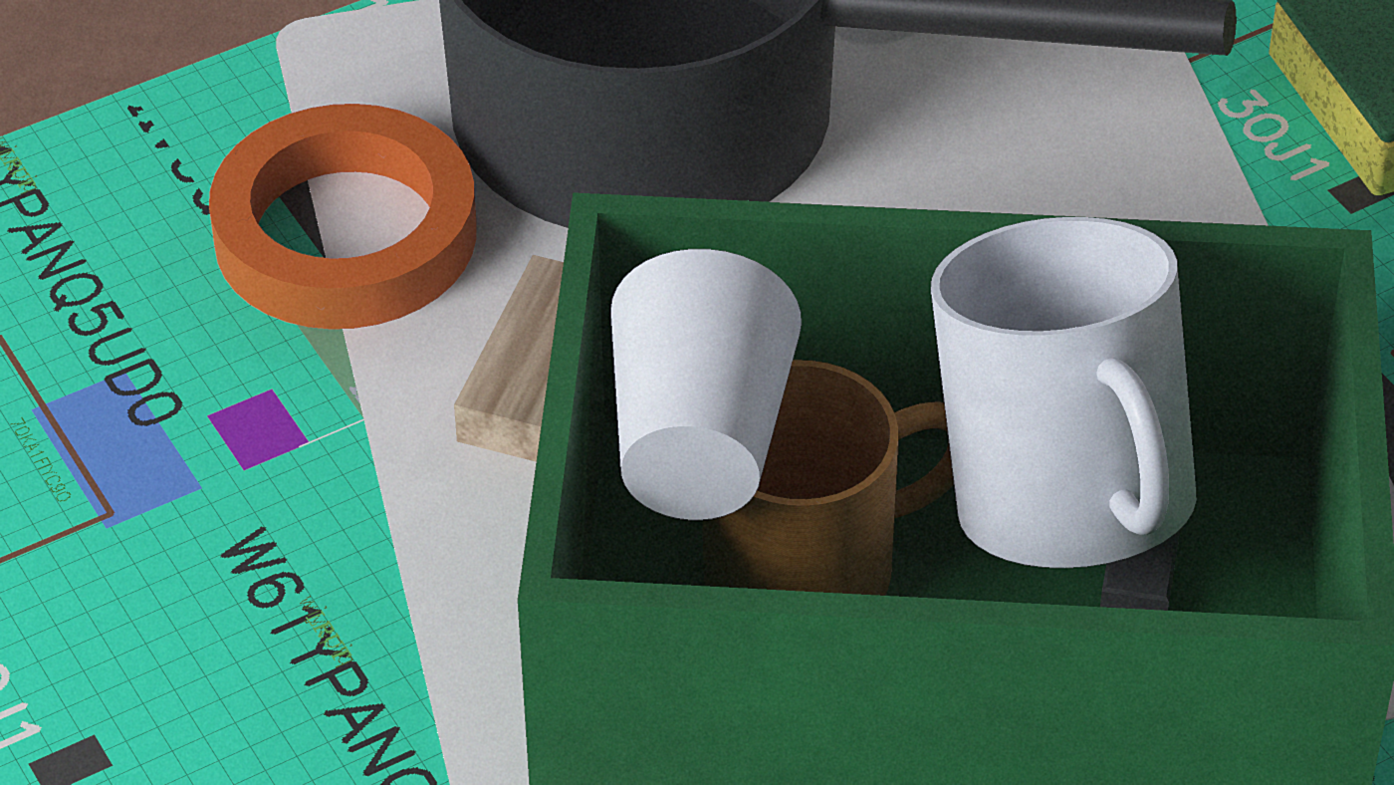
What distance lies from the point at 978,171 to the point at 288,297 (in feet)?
0.98

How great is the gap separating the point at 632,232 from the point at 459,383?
0.14m

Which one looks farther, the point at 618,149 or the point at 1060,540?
the point at 618,149

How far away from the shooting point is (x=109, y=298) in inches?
60.73

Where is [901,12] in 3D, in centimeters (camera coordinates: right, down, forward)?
(8.3, -15.5, 151.8)

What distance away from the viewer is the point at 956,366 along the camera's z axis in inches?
52.95

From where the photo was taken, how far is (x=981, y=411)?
1344 mm

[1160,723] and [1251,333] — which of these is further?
[1251,333]

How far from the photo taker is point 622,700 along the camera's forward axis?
4.304 ft

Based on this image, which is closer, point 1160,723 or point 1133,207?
point 1160,723

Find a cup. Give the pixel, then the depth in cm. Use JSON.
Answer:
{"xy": [699, 378], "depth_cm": 131.3}

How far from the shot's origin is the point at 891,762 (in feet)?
4.35

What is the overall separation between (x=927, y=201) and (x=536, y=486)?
1.081 feet

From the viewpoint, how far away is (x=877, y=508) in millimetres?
1377

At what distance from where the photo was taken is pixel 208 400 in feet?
4.93

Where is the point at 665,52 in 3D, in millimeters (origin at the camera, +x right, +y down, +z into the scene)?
(-14, -149, 1637)

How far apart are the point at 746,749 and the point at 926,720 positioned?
6.7 centimetres

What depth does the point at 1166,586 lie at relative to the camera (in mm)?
1410
